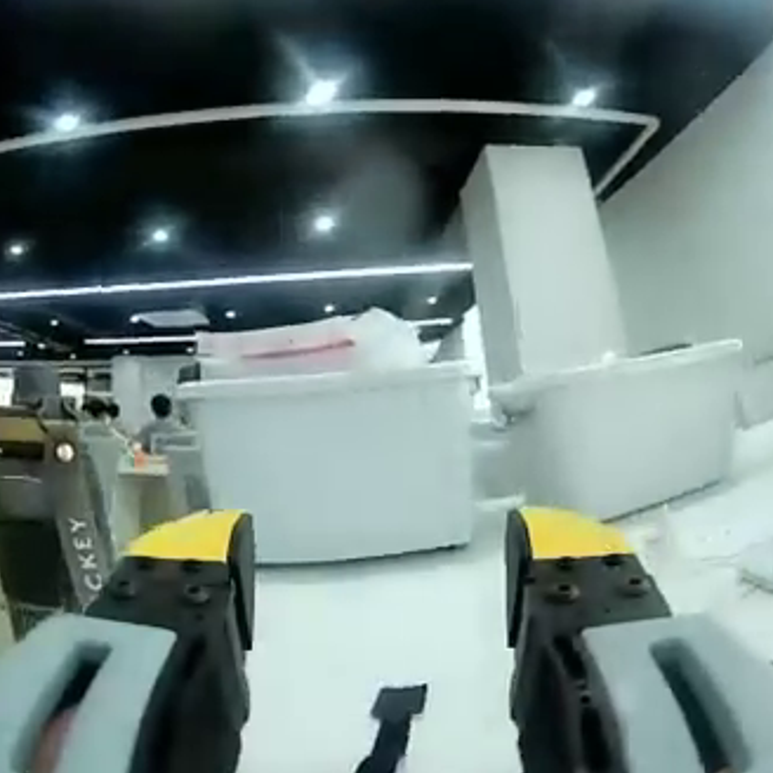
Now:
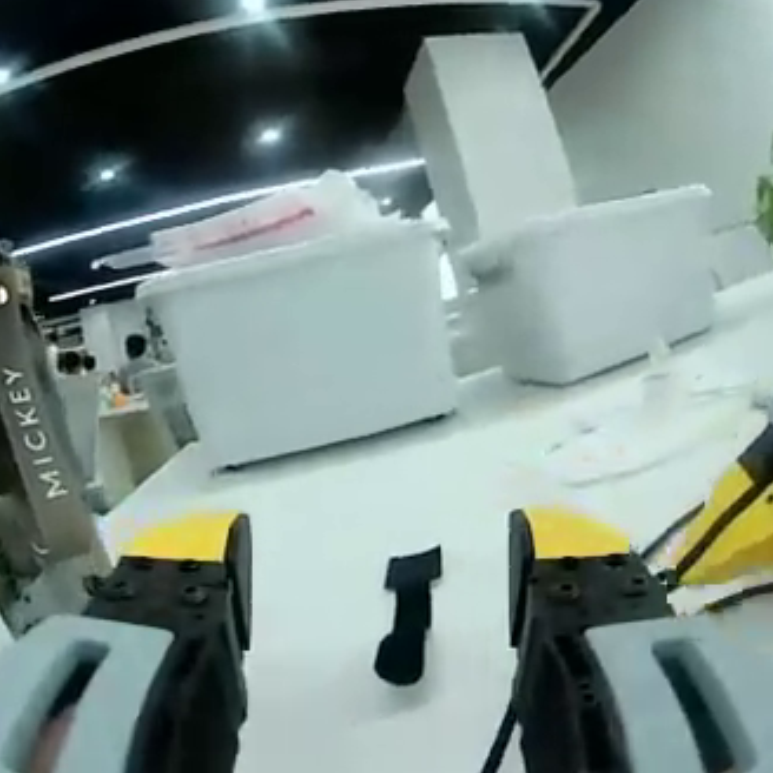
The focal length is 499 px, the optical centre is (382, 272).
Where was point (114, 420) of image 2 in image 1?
[132, 478]
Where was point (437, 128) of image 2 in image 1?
[487, 235]
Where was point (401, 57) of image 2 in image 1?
[461, 161]
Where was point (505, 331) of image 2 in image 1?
[527, 468]
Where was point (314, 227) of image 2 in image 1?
[352, 357]
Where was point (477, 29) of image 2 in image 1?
[536, 140]
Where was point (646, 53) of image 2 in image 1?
[698, 172]
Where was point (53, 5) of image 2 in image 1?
[125, 64]
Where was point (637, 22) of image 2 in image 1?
[693, 141]
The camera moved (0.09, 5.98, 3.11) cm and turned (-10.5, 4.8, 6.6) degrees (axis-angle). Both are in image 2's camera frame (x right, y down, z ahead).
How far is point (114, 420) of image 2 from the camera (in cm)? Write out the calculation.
Match in image 1: (132, 478)
Lens distortion: too large to triangulate
Depth ≈ 217.8 cm
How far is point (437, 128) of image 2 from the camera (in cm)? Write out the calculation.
Match in image 1: (487, 235)
Lens distortion: small
Corrected for the turn = (487, 235) rotated by (10.5, -4.8, -6.6) degrees = (436, 132)
Shift in y = 132 − 128 = 4 px, too small to triangulate
Depth ≈ 321.5 cm
